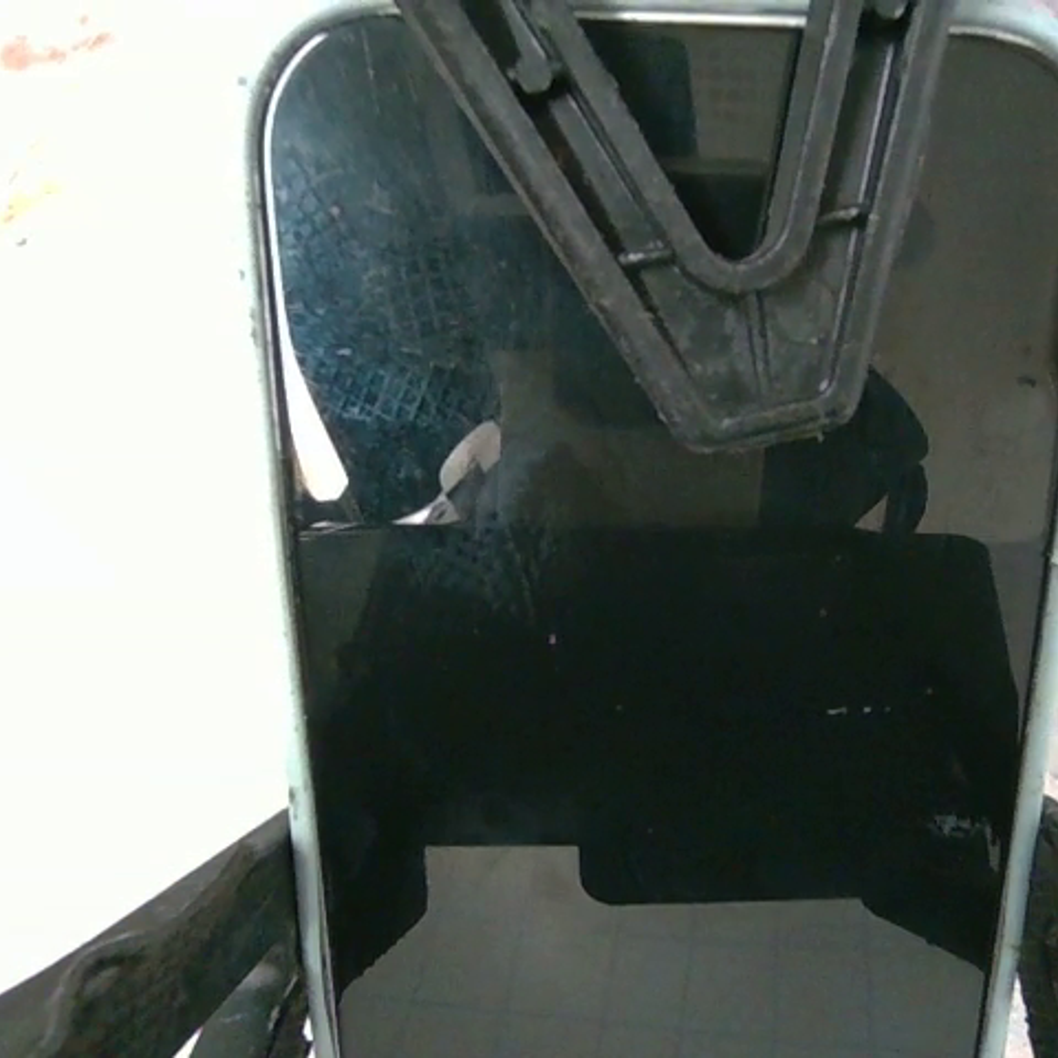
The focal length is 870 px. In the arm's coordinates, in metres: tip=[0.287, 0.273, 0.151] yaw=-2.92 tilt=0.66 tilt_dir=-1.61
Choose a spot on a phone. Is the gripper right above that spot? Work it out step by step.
Phone: at (671, 728)
Spot straight below the gripper: (667, 842)
Error right in the image ≈ 0.000 m
Error up in the image ≈ 0.012 m
Image right, in the arm's axes = (cos(yaw), sin(yaw)) = (cos(-2.92), sin(-2.92)) = (-0.976, -0.220)
Image up, in the arm's axes = (-sin(yaw), cos(yaw)) = (0.220, -0.976)
Move = error right × image right + error up × image up = 0.000 × (-0.976, -0.220) + 0.012 × (0.220, -0.976) = (0.003, -0.012) m
New position = tip + move = (0.287, 0.273) + (0.003, -0.012) = (0.290, 0.261) m
Distance to move = √(0.003² + (-0.012)²) = 0.012 m
Lined up (within 0.02 m)? 0.012 < 0.02, so yes
